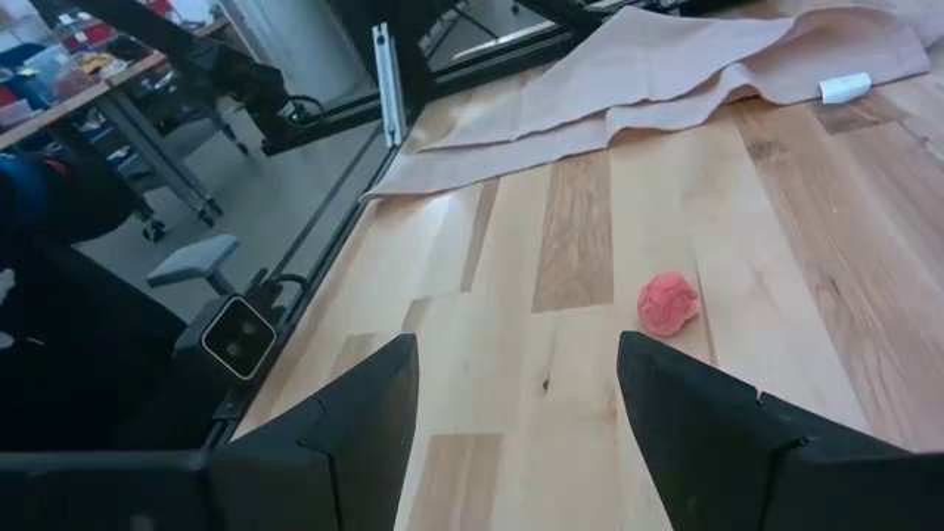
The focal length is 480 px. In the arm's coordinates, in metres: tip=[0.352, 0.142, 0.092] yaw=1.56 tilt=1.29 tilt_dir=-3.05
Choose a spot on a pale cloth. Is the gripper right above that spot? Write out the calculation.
Pale cloth: pixel (649, 67)
Spot straight below the gripper: below the image
Error right in the image ~ 0.127 m
Error up in the image ~ 0.379 m
Image right, in the arm's axes = (cos(yaw), sin(yaw)) = (cos(1.56), sin(1.56)) = (0.011, 1.000)
Image up, in the arm's axes = (-sin(yaw), cos(yaw)) = (-1.000, 0.011)
Move = error right * image right + error up * image up = 0.127 * (0.011, 1.000) + 0.379 * (-1.000, 0.011) = (-0.378, 0.131) m
Target = tip + move = (0.352, 0.142) + (-0.378, 0.131) = (-0.026, 0.273) m
Distance to move = sqrt((-0.378)**2 + 0.131**2) = 0.400 m
Lined up (within 0.02 m)? 0.400 >= 0.02, so no
